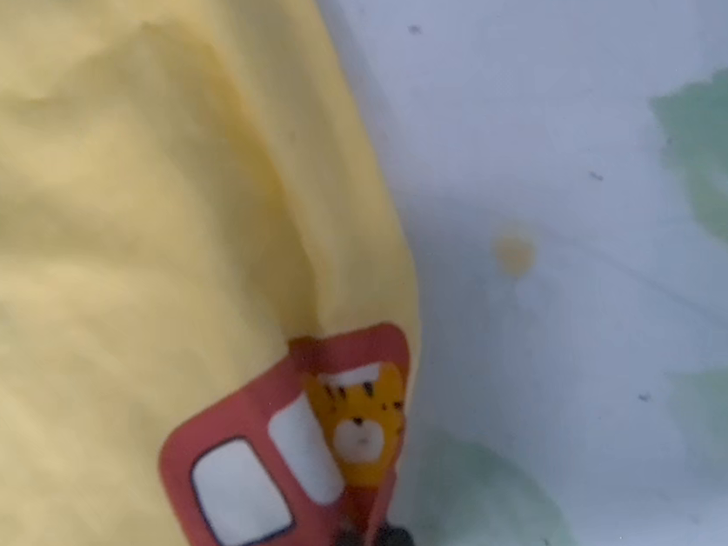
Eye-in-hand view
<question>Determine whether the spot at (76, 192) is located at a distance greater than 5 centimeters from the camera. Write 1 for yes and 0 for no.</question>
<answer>1</answer>
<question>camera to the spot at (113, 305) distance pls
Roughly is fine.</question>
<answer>approximately 10 centimeters</answer>
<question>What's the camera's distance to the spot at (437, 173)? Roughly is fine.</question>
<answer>approximately 10 centimeters</answer>
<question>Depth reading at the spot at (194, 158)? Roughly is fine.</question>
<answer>approximately 10 centimeters</answer>
